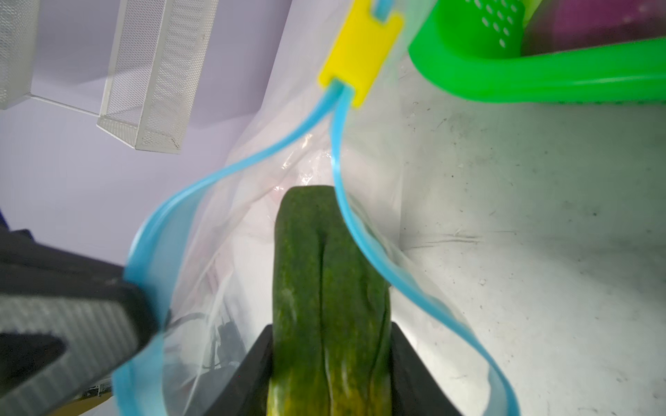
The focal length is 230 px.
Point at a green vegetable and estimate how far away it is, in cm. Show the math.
Position in the image: (324, 269)
Endpoints: (272, 300), (390, 300)
Size in pixels = 390 − 272 = 118 px
Actual size ≈ 4.0 cm
Distance from the camera = focal length × actual size ÷ size in pixels = 230 × 4.0 ÷ 118 = 7.8 cm
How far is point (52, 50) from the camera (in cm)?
32.7
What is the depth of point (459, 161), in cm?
19.0
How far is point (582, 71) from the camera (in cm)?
7.5
